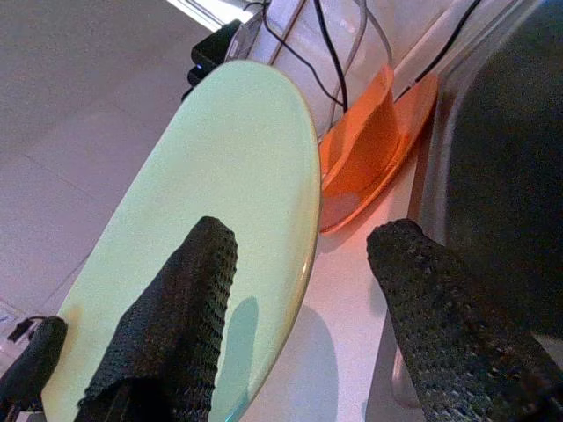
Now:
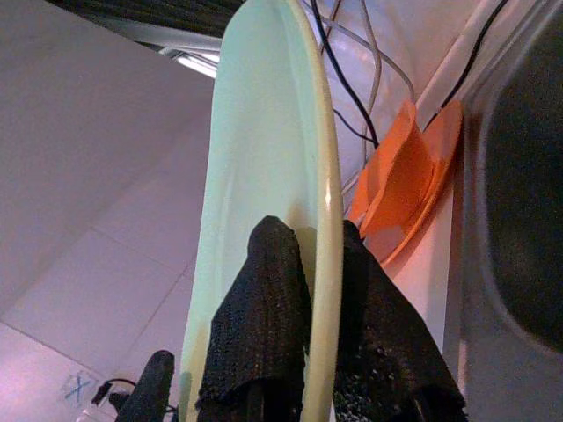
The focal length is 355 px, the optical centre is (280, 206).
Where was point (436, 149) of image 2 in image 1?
[406, 120]
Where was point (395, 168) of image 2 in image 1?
[364, 132]
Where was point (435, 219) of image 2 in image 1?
[394, 189]
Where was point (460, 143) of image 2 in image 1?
[430, 118]
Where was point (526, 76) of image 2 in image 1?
[505, 60]
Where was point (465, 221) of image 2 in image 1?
[425, 193]
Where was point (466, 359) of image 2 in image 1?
hidden
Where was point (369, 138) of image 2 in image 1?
[340, 101]
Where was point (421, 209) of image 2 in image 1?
[382, 178]
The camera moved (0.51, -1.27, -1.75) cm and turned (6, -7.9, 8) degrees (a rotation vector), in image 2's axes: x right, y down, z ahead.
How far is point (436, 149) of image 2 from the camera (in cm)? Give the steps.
Same point in image 1: (406, 120)
Lens distortion: small
Corrected for the turn = (406, 120) rotated by (-6, 7.9, -8) degrees = (449, 134)
Parallax in y = 134 - 149 = -15 px
Pixels from centre = 134 - 206 = -72 px
Depth = (focal length * move down - pixels from centre * move ahead) / parallax = (355 * (-1.27) - (-72) * (-1.75)) / (-15) = (-450.85 - 126) / (-15) = -576.85 / (-15) = 38.5 cm
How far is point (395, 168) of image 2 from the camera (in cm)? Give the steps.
Same point in image 1: (364, 132)
Lens distortion: small
Corrected for the turn = (364, 132) rotated by (-6, 7.9, -8) degrees = (407, 153)
Parallax in y = 153 - 168 = -15 px
Pixels from centre = 153 - 206 = -53 px
Depth = (focal length * move down - pixels from centre * move ahead) / parallax = (355 * (-1.27) - (-53) * (-1.75)) / (-15) = (-450.85 - 92.75) / (-15) = -543.6 / (-15) = 36.2 cm
